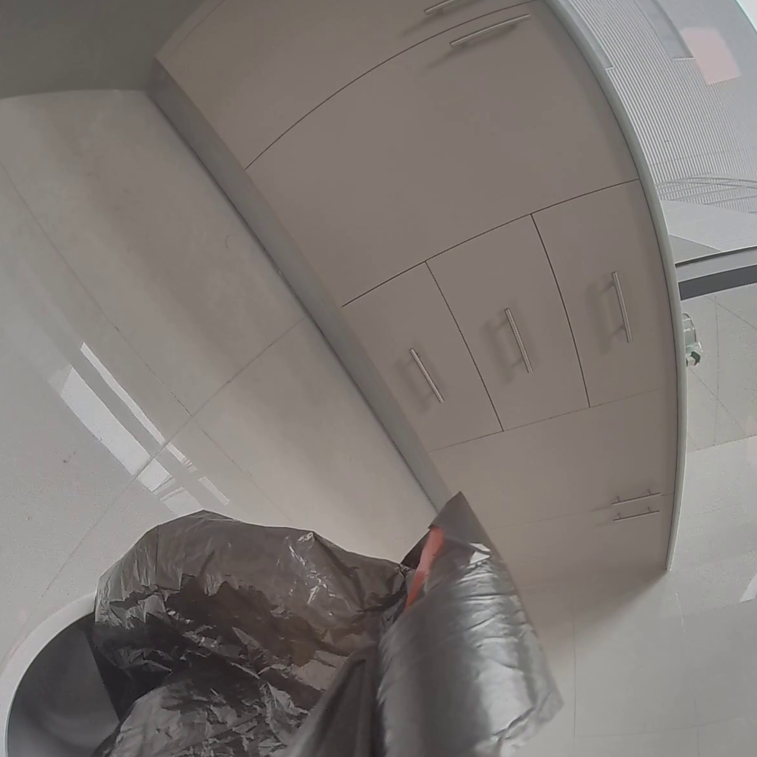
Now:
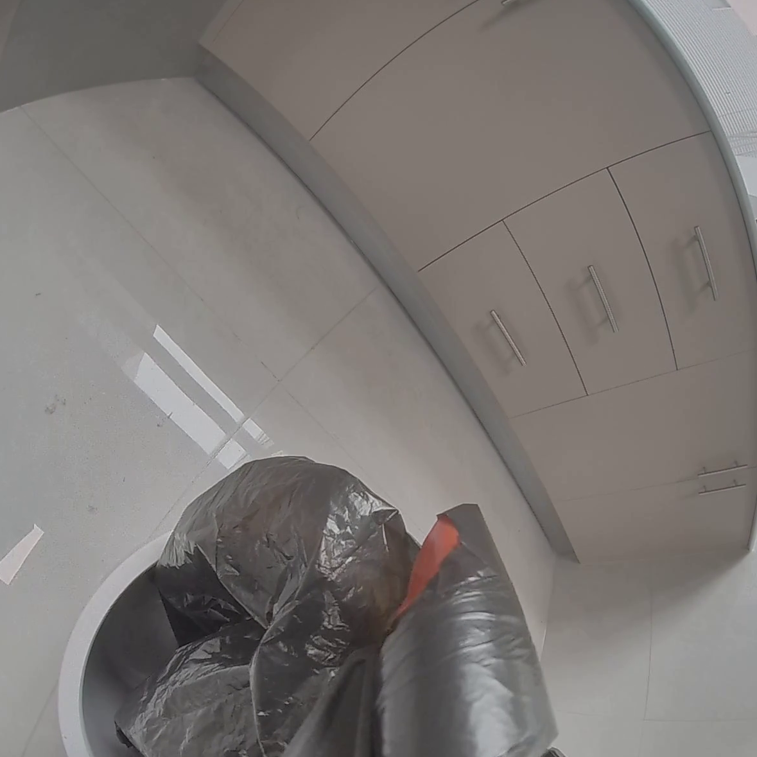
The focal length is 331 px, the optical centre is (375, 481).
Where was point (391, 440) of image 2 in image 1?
[308, 475]
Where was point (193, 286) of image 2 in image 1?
[111, 314]
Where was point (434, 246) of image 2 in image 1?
[358, 284]
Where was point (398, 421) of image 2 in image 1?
[315, 455]
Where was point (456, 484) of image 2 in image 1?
[378, 516]
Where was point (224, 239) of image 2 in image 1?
[148, 265]
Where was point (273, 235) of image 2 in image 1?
[200, 263]
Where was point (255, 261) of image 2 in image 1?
[178, 289]
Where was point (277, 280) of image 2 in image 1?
[199, 310]
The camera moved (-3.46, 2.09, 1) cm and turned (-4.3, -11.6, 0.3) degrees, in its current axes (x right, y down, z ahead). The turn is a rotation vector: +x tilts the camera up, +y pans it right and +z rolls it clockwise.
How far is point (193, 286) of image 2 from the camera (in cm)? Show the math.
In image 1: (111, 314)
Lens distortion: too large to triangulate
Depth: about 42.5 cm
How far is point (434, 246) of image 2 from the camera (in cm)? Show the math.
In image 1: (358, 284)
Lens distortion: too large to triangulate
Depth: about 61.0 cm
